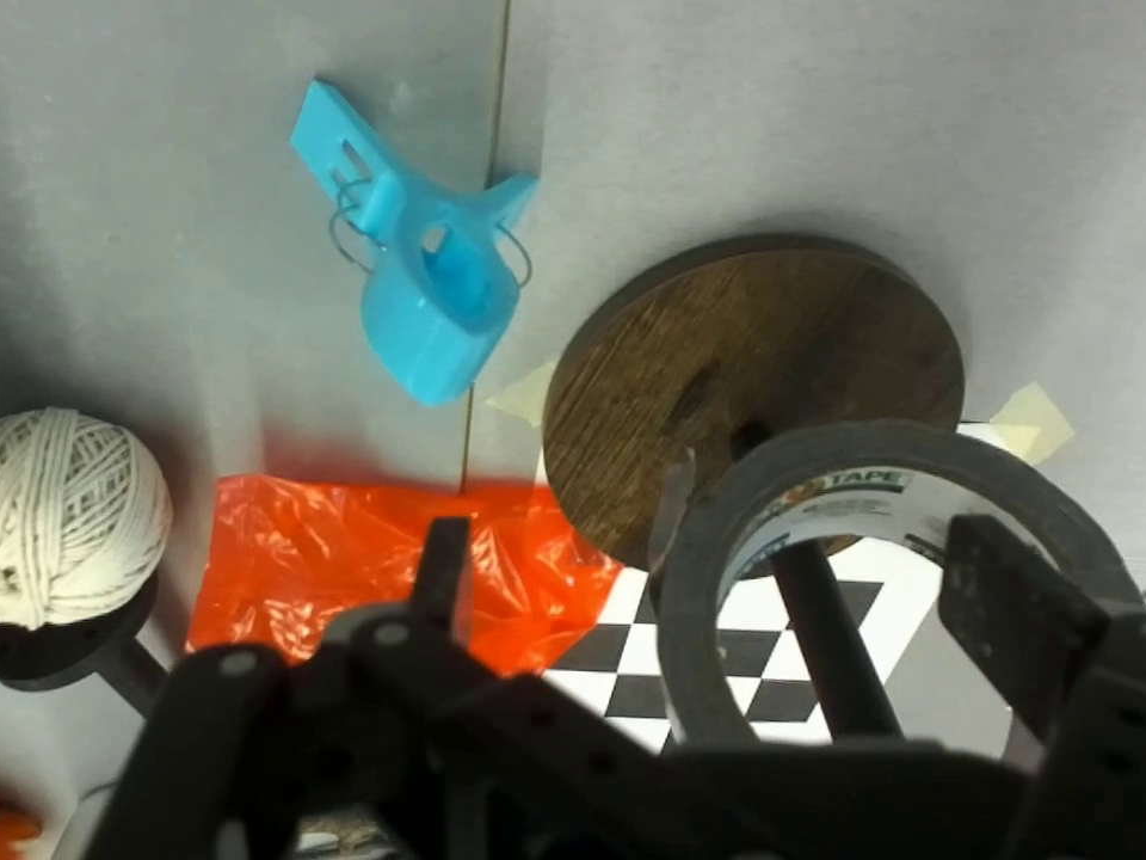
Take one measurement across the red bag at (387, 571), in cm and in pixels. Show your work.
Actual size ≈ 18.3 cm
Opposite edges: (209, 561), (612, 584)
Apparent size = √((612 − 209)² + (584 − 561)²) = 404 px
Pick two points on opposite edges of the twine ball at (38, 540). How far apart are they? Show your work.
Actual size ≈ 7.7 cm
Opposite edges: (11, 622), (80, 415)
Apparent size = √((80 − 11)² + (622 − 415)²) = 218 px
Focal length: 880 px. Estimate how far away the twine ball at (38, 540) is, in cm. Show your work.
Distance = focal length × actual size / apparent size = 880 × 7.7 / 218 = 31.1 cm
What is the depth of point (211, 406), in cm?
34.2
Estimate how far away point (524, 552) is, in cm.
39.9
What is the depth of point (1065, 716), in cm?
9.2
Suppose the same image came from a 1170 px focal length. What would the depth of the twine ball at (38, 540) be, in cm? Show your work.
Distance = focal length × actual size / apparent size = 1170 × 7.7 / 218 = 41.3 cm
